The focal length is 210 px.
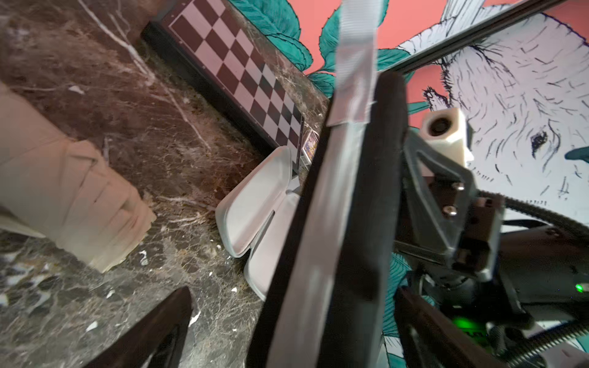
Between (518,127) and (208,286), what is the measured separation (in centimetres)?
77.4

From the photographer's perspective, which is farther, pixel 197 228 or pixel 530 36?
pixel 530 36

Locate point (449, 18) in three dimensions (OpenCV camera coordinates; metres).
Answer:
(0.425, -0.397, 0.545)

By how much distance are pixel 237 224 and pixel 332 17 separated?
50.6 centimetres

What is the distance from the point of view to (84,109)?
17.6cm

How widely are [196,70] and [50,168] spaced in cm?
17.7

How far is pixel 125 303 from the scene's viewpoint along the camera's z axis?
0.17 m

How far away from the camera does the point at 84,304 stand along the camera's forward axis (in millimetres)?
151

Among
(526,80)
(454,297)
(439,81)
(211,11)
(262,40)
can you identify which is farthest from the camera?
(439,81)

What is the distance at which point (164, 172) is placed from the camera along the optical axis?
0.22 meters

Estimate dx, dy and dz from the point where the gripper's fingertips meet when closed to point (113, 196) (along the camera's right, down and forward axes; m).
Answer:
(-0.129, -0.038, 0.056)

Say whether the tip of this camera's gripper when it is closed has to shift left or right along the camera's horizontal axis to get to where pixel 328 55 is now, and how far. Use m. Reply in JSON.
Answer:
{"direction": "right", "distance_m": 0.111}

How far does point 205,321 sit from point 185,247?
0.254 ft

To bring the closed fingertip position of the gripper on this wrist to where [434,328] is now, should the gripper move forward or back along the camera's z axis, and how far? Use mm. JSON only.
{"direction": "back", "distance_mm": 26}

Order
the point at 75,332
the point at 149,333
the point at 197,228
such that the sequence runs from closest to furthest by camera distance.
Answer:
1. the point at 149,333
2. the point at 75,332
3. the point at 197,228

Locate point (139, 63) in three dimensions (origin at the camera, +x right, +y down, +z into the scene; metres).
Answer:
(-0.163, -0.117, 0.224)

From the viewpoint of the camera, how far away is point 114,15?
21.4cm

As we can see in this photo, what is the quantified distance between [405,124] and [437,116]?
9.8 centimetres

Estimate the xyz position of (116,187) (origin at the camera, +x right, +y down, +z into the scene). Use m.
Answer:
(-0.131, 0.006, 0.157)

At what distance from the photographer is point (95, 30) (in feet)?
0.65

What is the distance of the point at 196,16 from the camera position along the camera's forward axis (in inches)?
10.62

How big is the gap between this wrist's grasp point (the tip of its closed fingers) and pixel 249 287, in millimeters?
207

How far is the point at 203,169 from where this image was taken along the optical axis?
259 mm

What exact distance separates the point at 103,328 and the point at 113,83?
0.656 ft

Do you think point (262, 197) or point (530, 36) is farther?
point (530, 36)

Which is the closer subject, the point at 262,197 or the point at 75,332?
the point at 75,332

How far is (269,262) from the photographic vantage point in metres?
0.31
